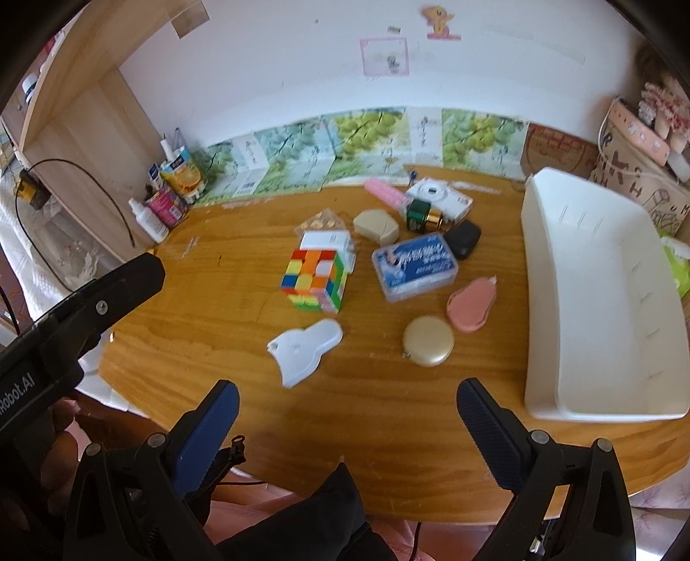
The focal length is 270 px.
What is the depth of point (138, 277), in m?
0.08
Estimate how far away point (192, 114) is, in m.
0.39
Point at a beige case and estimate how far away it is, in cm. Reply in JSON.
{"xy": [376, 225], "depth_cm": 33.8}
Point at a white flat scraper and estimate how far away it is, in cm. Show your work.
Pixel: (304, 352)
Edge pixels: (278, 366), (340, 326)
Apparent size = √((340 − 278)² + (366 − 326)²) = 74 px
Real size ≈ 8.3 cm
Depth = focal length × real size ÷ apparent size = 270 × 8.3 ÷ 74 = 30.3 cm
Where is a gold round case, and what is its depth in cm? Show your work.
Pixel: (428, 341)
Edge pixels: (428, 315), (428, 367)
Apparent size = 367 − 315 = 52 px
Real size ≈ 5.5 cm
Depth = focal length × real size ÷ apparent size = 270 × 5.5 ÷ 52 = 28.6 cm
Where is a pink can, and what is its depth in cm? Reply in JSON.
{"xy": [166, 207], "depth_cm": 47.5}
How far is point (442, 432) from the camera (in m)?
0.23
